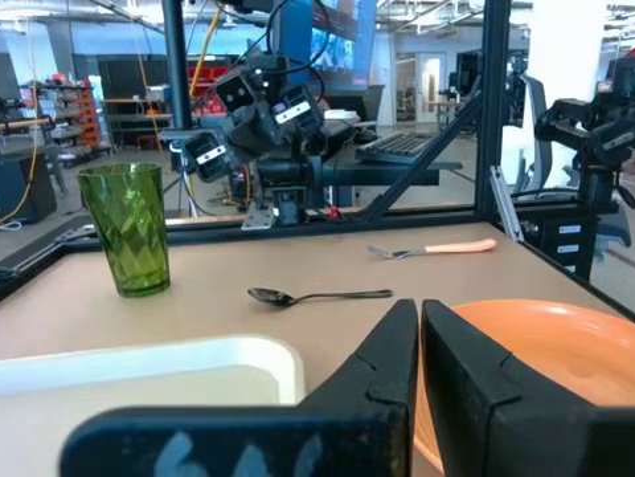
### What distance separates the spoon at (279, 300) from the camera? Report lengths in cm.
50.6 cm

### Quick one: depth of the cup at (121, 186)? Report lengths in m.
0.502 m

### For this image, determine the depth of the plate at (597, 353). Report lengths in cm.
39.7 cm

